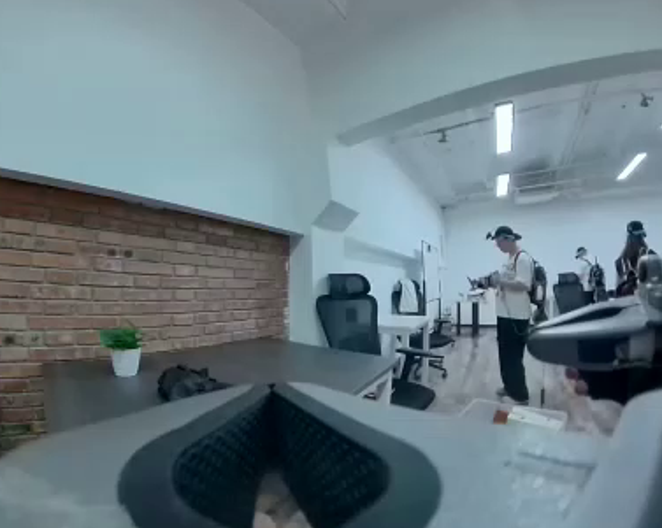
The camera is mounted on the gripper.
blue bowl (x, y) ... can't see any blue bowl
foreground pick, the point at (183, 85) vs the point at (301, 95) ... the point at (183, 85)
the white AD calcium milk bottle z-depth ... not in this picture
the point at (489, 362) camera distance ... 3.6 m
